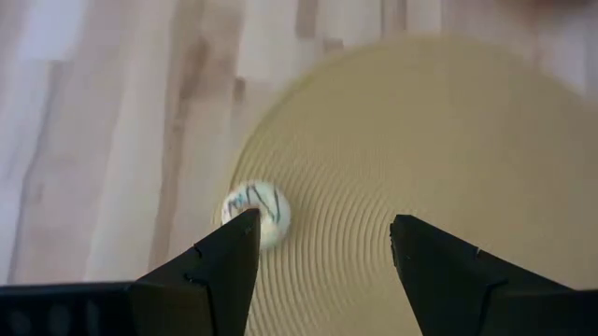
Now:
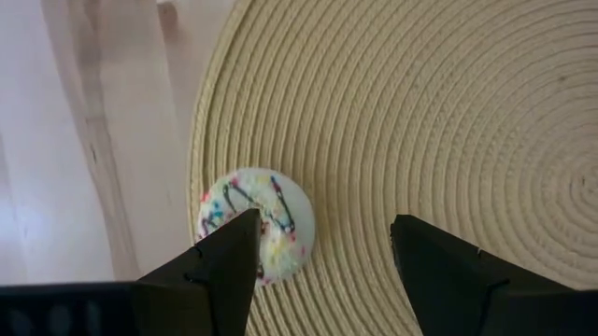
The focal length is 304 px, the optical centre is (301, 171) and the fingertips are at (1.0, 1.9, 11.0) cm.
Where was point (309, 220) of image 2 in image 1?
[288, 218]
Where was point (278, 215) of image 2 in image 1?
[272, 209]
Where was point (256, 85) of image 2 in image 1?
[277, 138]
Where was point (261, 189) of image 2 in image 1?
[266, 193]
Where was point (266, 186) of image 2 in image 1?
[270, 192]
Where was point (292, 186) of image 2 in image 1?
[283, 197]
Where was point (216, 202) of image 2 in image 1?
[240, 193]
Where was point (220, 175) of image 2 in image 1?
[242, 181]
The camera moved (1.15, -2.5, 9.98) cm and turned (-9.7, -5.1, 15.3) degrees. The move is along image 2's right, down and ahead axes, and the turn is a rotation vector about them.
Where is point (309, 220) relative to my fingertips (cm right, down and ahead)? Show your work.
Match in image 1: (288, 218)
Lens distortion: small
Without the rotation = (288, 218) rotated by (9.7, 5.1, -15.3) degrees = (321, 165)
Disparity in y = 165 − 220 = -55 px
Pixels from centre = 165 − 171 = -6 px
Depth = (focal length × move down − pixels from centre × move ahead) / disparity = (304 × (-2.5) − (-6) × 9.98) / (-55) = (-760 − (-59.88)) / (-55) = -700.12 / (-55) = 12.7 cm
Right of the camera = (x − centre x) × depth / focal length = (309 − 301) × 12.7 / 304 = 0.3 cm
Down from the camera = (y − centre y) × depth / focal length = (220 − 171) × 12.7 / 304 = 2.0 cm
Offset = (right, down, depth) − fingertips = (0.3, 2.0, 12.7) − (1.0, 1.9, 11.0) = (-0.7, 0.1, 1.7) cm
Would the fingertips close on that exact spot? no
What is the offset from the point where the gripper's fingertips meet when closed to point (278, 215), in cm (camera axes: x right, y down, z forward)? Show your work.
Match in image 1: (272, 209)
Lens distortion: small
Without the rotation = (272, 209) rotated by (9.7, 5.1, -15.3) degrees = (303, 161)
Disparity in y = 161 − 215 = -54 px
Pixels from centre = 161 − 171 = -10 px
Depth = (focal length × move down − pixels from centre × move ahead) / disparity = (304 × (-2.5) − (-10) × 9.98) / (-54) = (-760 − (-99.8)) / (-54) = -660.2 / (-54) = 12.2 cm
Right of the camera = (x − centre x) × depth / focal length = (278 − 301) × 12.2 / 304 = -0.9 cm
Down from the camera = (y − centre y) × depth / focal length = (215 − 171) × 12.2 / 304 = 1.8 cm
Offset = (right, down, depth) − fingertips = (-0.9, 1.8, 12.2) − (1.0, 1.9, 11.0) = (-1.9, -0.1, 1.2) cm
Would the fingertips close on that exact spot? maybe
